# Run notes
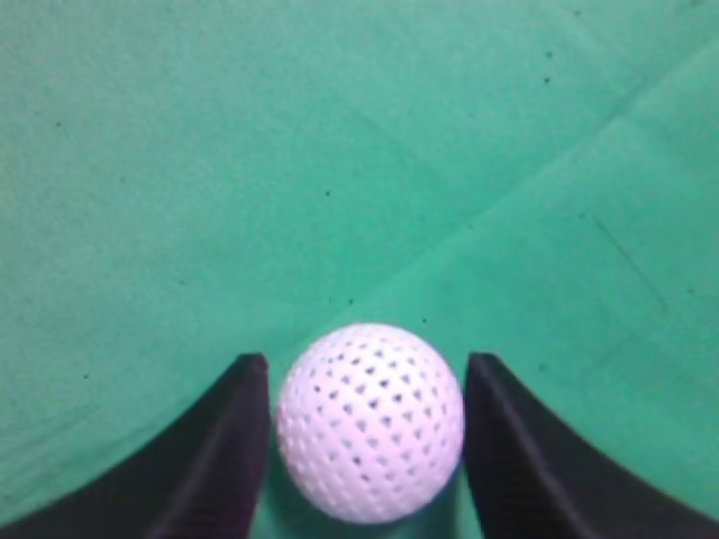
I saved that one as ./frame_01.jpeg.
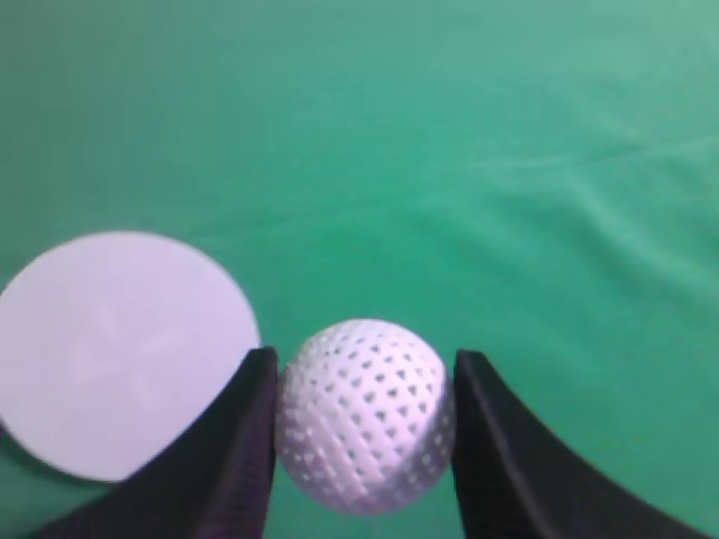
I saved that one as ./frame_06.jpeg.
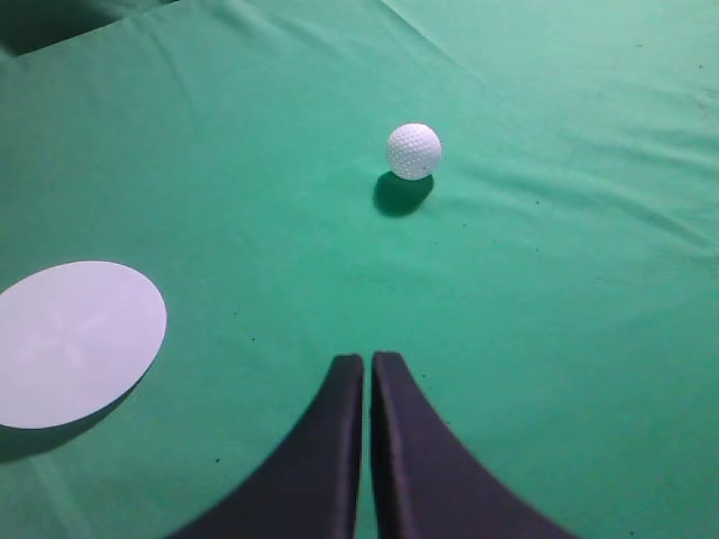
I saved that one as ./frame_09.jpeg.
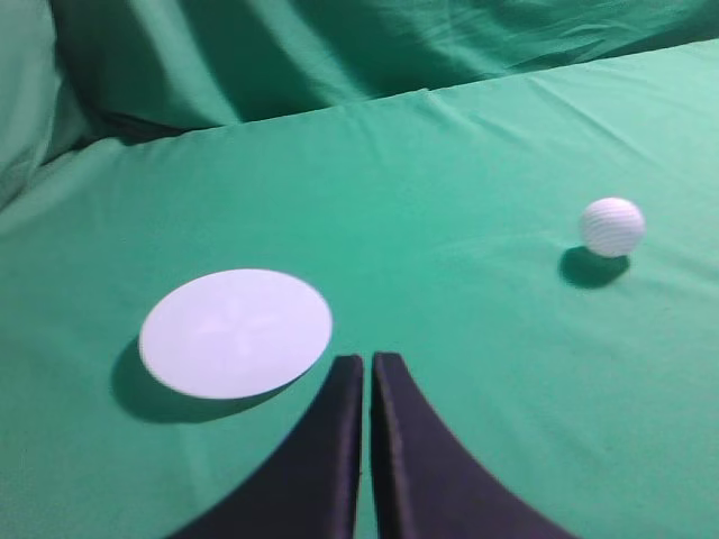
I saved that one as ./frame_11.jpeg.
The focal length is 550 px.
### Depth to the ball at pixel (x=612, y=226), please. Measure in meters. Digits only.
0.355

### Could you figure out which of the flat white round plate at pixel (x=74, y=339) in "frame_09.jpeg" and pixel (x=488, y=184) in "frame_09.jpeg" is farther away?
pixel (x=488, y=184) in "frame_09.jpeg"

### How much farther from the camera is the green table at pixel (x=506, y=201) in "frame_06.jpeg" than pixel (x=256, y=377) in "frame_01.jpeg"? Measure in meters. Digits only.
0.161

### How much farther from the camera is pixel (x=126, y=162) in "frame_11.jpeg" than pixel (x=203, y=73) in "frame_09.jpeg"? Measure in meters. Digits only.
0.101

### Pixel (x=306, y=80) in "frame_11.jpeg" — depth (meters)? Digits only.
0.708

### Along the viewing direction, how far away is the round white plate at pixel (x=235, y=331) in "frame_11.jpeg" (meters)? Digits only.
0.350

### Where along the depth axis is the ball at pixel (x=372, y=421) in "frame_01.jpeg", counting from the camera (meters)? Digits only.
0.098

